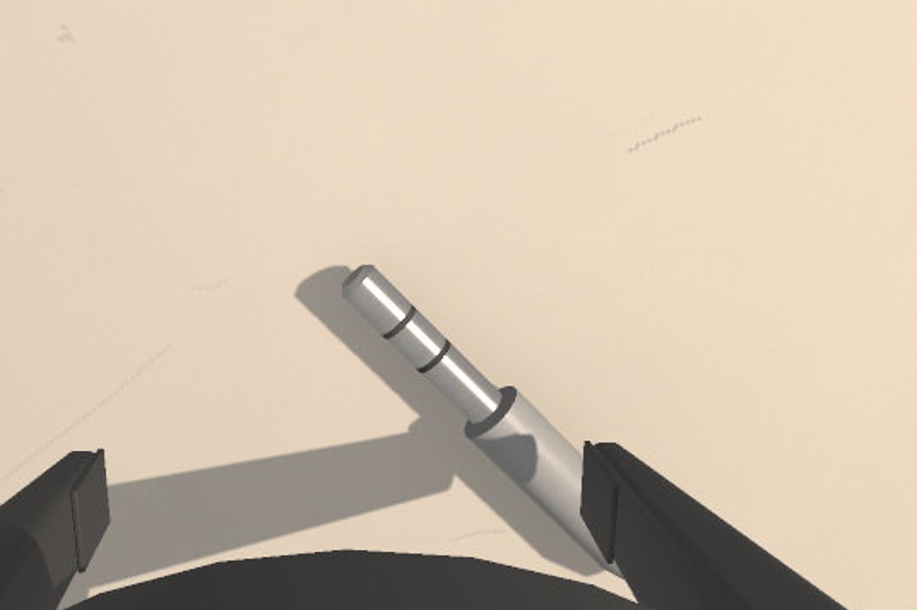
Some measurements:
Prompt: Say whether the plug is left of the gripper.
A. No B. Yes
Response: A

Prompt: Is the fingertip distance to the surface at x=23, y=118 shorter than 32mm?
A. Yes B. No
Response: B

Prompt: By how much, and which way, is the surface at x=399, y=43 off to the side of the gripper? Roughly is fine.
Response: Right by 8mm

